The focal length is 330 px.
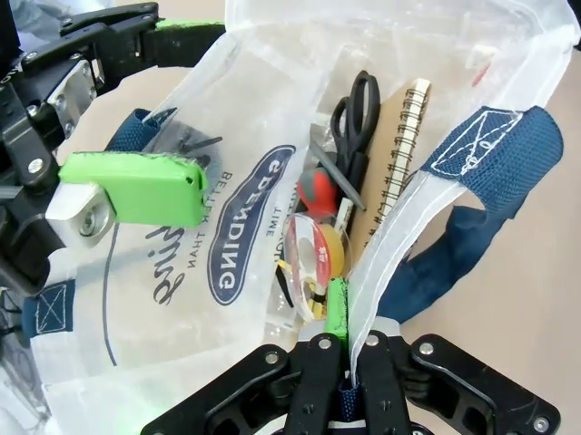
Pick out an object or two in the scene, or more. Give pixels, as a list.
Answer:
- spiral notebook (399,172)

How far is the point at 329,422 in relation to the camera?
75mm

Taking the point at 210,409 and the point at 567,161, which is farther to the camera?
the point at 567,161

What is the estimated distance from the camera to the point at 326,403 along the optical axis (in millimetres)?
76

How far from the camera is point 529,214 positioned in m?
0.279

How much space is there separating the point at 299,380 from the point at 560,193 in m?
0.351

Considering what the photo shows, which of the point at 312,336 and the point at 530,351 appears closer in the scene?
the point at 312,336

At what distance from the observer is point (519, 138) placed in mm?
76

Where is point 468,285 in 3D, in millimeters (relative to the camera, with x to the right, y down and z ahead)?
(186, 59, 298)

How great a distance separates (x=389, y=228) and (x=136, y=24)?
0.163 metres

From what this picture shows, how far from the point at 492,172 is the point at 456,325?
273 millimetres

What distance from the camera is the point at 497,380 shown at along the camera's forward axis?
0.243ft

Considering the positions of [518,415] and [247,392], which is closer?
[518,415]

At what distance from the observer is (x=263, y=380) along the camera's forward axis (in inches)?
3.49

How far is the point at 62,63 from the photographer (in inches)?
5.13

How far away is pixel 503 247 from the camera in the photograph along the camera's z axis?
28.8 centimetres

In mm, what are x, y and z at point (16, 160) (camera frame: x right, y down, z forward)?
(-99, -25, 92)

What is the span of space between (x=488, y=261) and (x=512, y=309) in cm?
5.9
